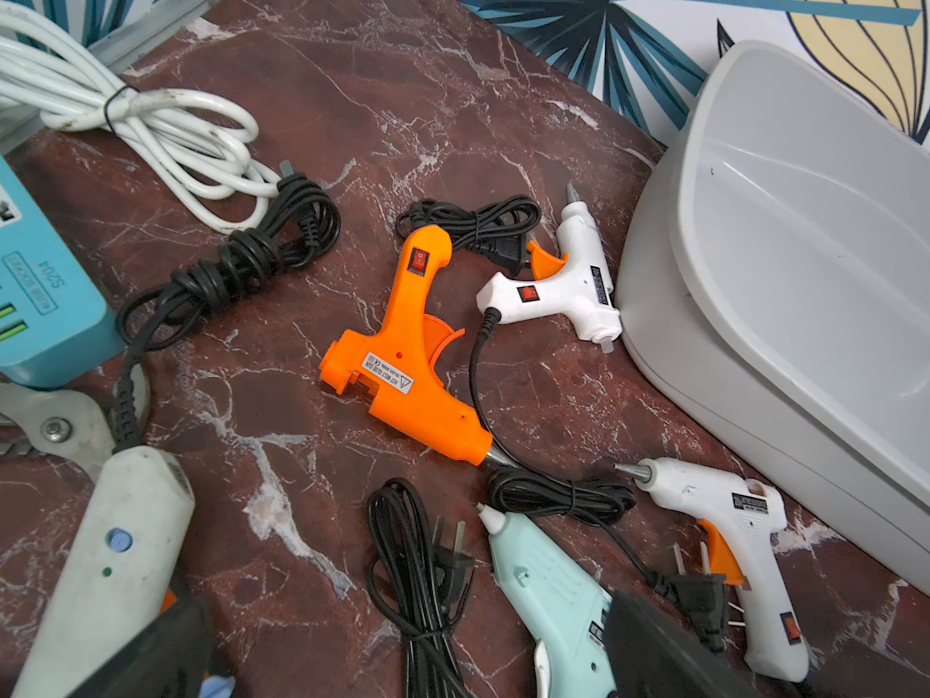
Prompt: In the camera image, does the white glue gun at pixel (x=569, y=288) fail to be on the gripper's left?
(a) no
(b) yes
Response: b

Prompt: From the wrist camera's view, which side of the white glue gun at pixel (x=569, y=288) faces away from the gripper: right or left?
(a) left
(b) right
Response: b

